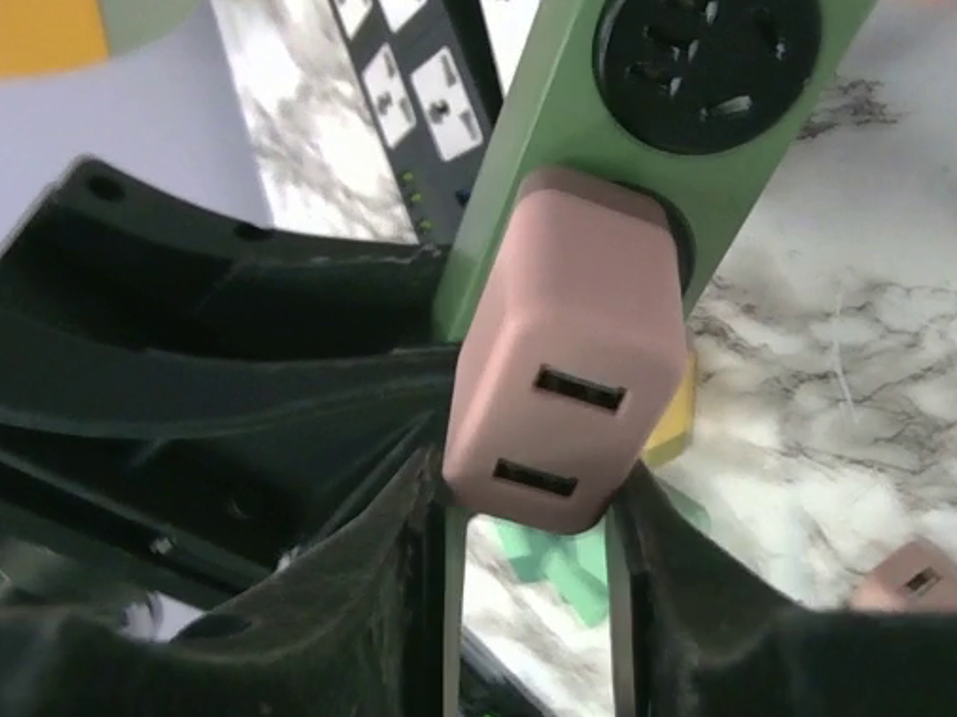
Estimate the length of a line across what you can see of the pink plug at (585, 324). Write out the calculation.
Physical size ≈ 5.4 cm
Opposite edges: (515, 519), (633, 193)
Apparent size = sqrt((633 - 515)^2 + (519 - 193)^2) = 347 px
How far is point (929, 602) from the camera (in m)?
0.22
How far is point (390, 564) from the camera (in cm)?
9.1
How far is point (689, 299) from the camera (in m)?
0.15
